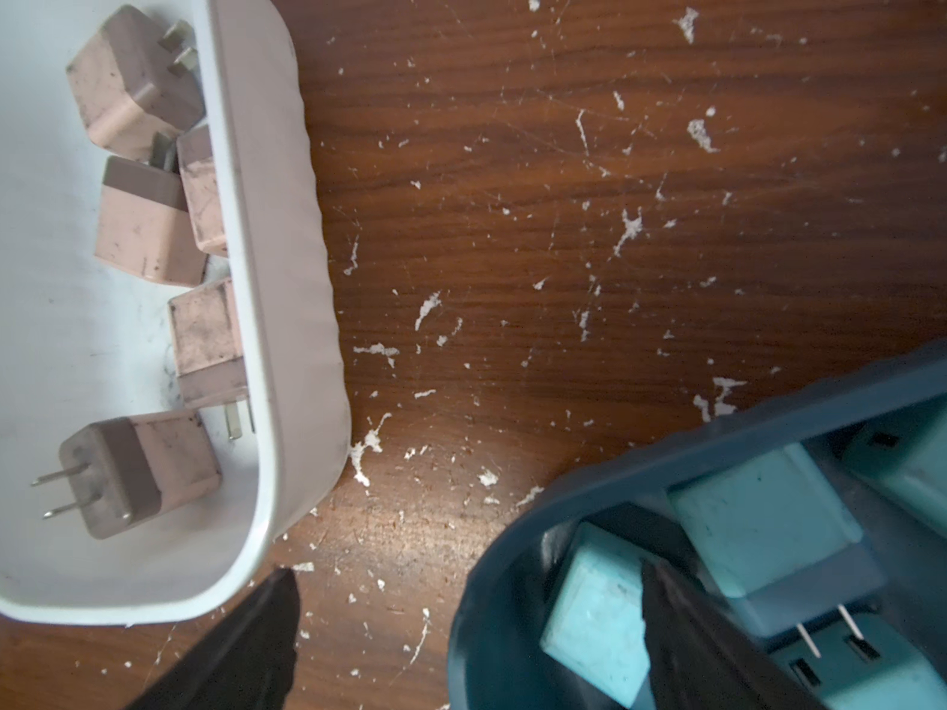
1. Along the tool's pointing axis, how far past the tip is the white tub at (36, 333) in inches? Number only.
4.5
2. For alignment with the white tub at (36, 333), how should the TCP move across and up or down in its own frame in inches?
7.9 left; 0.5 up
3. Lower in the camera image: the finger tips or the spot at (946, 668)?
the spot at (946, 668)
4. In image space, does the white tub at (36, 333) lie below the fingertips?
no
